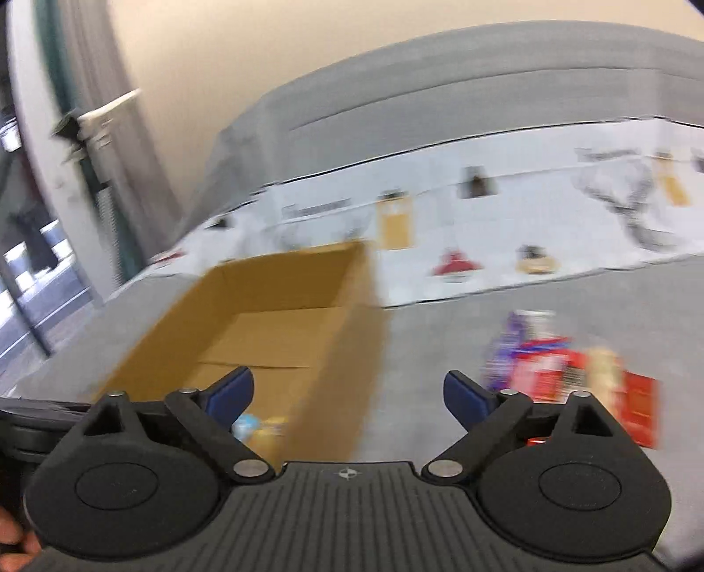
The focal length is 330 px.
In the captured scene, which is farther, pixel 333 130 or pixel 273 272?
pixel 333 130

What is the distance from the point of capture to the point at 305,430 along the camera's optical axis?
0.232 meters

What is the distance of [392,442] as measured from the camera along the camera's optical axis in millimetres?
316

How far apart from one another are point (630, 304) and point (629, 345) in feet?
0.266

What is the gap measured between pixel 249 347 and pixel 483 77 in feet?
2.177

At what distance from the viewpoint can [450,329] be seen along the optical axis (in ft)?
1.424

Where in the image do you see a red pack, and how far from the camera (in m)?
(546, 374), 0.281 m

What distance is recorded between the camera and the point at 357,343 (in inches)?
13.48

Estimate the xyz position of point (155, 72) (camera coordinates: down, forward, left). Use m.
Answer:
(-0.751, 0.822, 0.681)

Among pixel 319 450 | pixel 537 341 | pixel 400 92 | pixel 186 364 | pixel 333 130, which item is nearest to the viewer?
pixel 319 450

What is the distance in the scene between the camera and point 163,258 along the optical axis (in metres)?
0.595

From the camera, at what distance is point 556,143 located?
49.8 cm

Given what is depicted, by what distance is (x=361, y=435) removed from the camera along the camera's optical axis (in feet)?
1.080

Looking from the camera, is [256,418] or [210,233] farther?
[210,233]

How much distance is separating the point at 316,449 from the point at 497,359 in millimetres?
218

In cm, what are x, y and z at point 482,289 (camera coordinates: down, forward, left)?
(0.4, 47.9, -20.1)

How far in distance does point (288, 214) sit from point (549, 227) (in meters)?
0.510

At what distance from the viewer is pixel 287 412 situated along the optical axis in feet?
0.731
